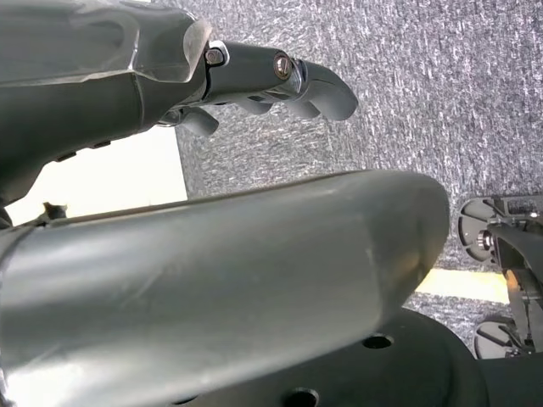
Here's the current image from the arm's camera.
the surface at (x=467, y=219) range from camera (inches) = 21.2
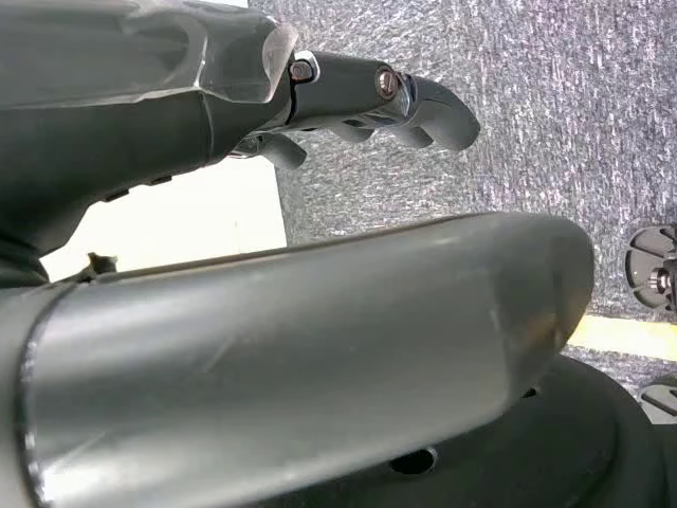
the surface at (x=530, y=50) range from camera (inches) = 22.2
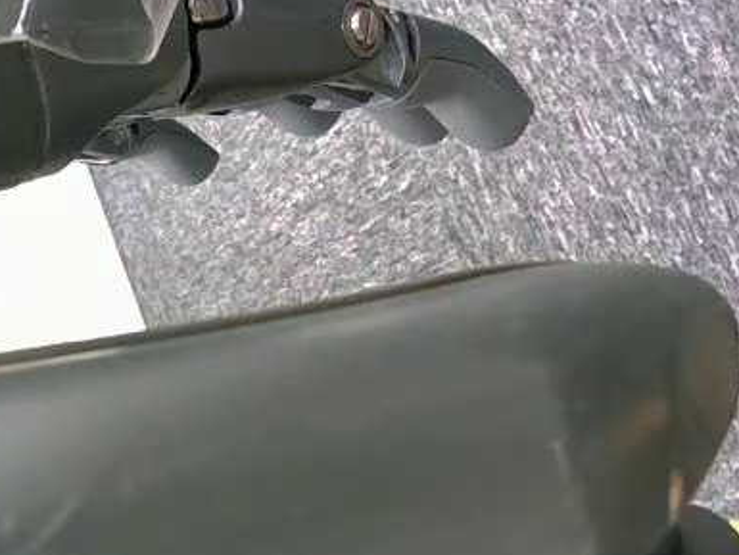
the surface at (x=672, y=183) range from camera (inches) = 23.5
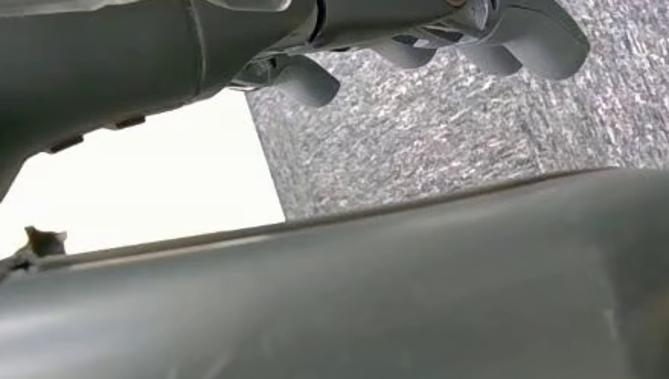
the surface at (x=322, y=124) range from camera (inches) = 39.2
